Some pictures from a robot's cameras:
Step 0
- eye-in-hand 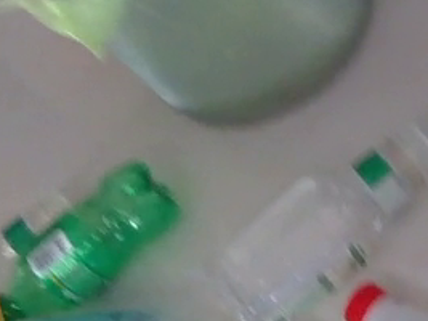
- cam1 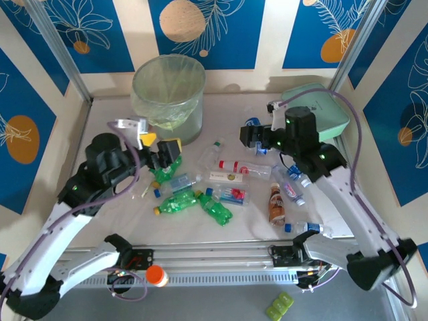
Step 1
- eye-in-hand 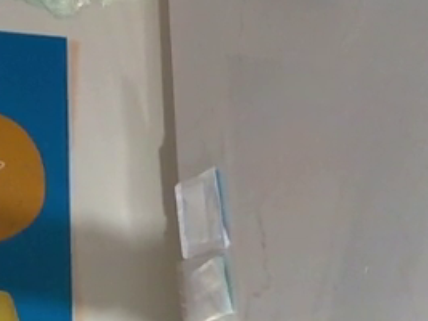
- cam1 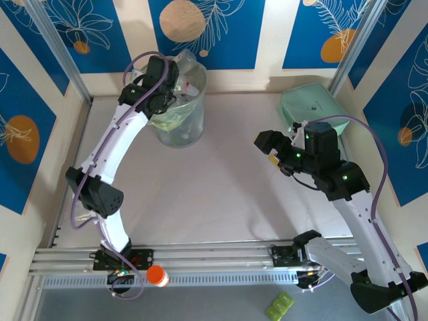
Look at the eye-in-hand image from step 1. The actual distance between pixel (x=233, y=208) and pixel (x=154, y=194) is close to 20.5cm.
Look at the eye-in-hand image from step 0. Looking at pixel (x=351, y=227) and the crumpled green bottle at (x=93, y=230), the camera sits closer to pixel (x=351, y=227).
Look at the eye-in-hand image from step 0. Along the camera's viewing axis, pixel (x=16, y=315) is 48.3cm out.
